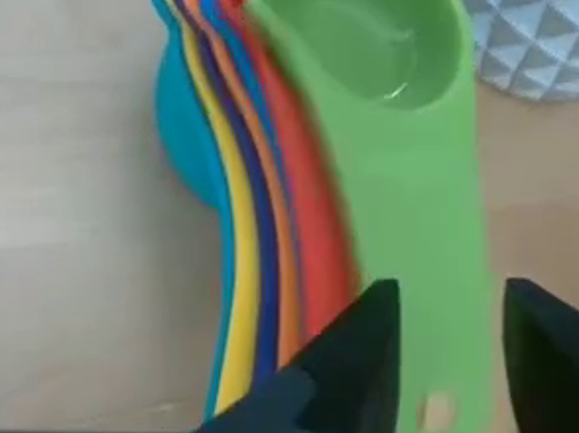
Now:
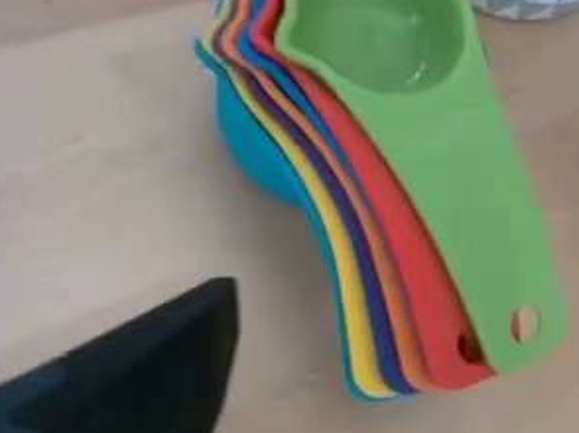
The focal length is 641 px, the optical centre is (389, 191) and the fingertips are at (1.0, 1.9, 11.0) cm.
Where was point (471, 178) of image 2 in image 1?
[423, 224]
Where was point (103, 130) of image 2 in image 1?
[19, 55]
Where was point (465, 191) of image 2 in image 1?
[412, 237]
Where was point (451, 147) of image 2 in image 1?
[410, 182]
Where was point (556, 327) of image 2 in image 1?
[472, 427]
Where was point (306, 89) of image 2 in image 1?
[259, 67]
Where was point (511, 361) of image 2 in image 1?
out of view
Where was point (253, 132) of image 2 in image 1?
[185, 101]
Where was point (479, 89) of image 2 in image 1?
[461, 124]
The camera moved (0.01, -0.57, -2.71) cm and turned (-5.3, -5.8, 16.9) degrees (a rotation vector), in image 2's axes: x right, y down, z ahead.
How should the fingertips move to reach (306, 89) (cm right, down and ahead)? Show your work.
Same point in image 1: (259, 67)
Lens distortion: small
Without the rotation = (259, 67) rotated by (5.3, 5.8, -16.9) degrees = (284, 42)
Shift in y = 42 - 89 = -47 px
Pixels from centre = 42 - 191 = -149 px
Depth = (focal length × move down - pixels from centre × move ahead) / shift = (641 × (-0.57) - (-149) × (-2.71)) / (-47) = (-365.37 - 403.79) / (-47) = -769.16 / (-47) = 16.4 cm
Right of the camera = (x - centre x) × depth / focal length = (306 - 389) × 16.4 / 641 = -2.1 cm
Down from the camera = (y - centre y) × depth / focal length = (89 - 191) × 16.4 / 641 = -2.6 cm
Offset = (right, down, depth) - fingertips = (-2.1, -2.6, 16.4) - (1.0, 1.9, 11.0) = (-3.1, -4.5, 5.4) cm
Between the fingers? no
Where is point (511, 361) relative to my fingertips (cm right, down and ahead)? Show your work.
Same point in image 1: out of view, so can't triangulate
Depth ≈ 17.0 cm
Right of the camera = (x - centre x) × depth / focal length = (511 - 389) × 17.0 / 641 = 3.2 cm
Down from the camera = (y - centre y) × depth / focal length = (361 - 191) × 17.0 / 641 = 4.5 cm
Offset = (right, down, depth) - fingertips = (3.2, 4.5, 17.0) - (1.0, 1.9, 11.0) = (2.2, 2.6, 6.0) cm
Between the fingers? no
